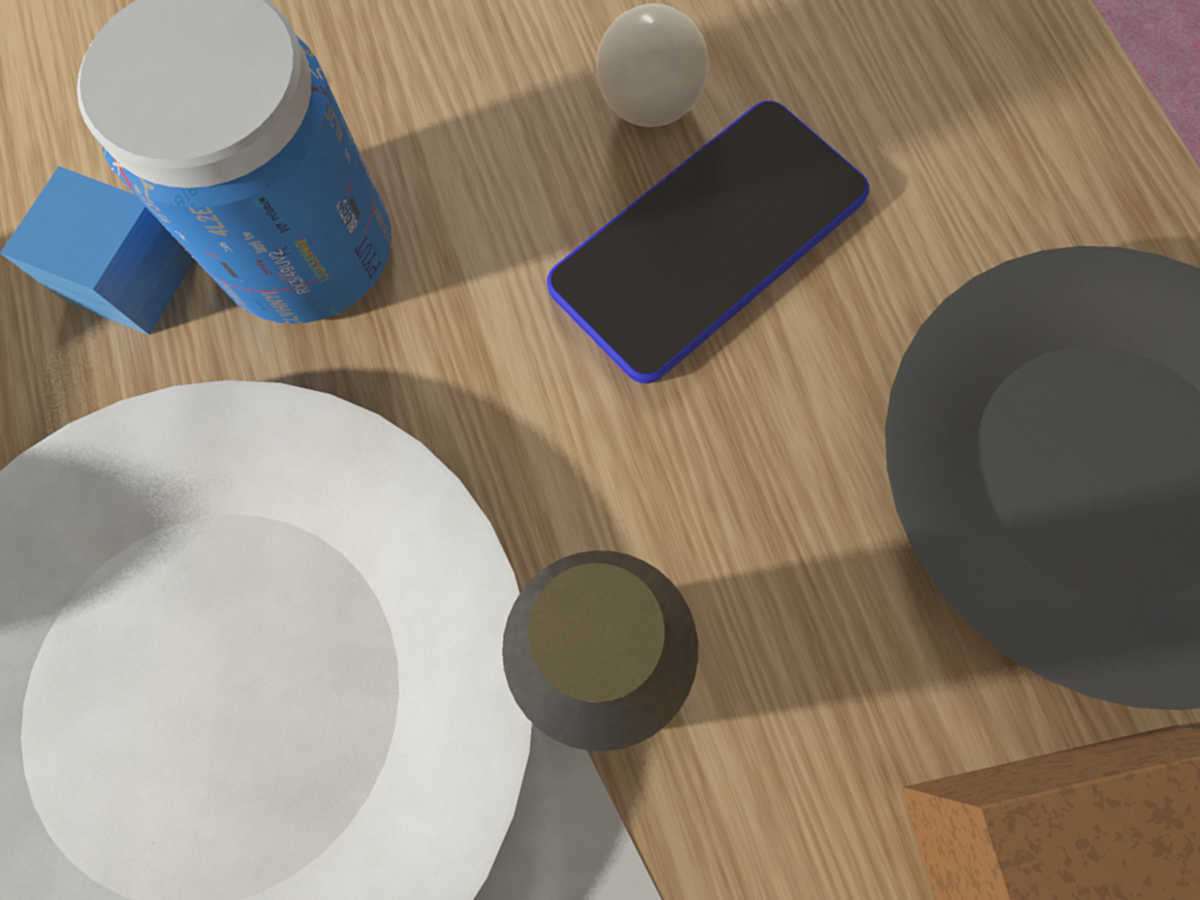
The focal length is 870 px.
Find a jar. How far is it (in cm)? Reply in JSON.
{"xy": [238, 152], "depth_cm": 29.1}
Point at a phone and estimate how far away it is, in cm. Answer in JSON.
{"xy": [706, 240], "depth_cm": 40.4}
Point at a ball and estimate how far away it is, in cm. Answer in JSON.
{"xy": [652, 65], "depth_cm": 38.6}
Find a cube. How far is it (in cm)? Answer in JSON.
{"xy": [99, 250], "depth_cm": 36.5}
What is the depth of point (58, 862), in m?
0.335
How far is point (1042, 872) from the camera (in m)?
0.265
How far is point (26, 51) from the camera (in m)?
0.452
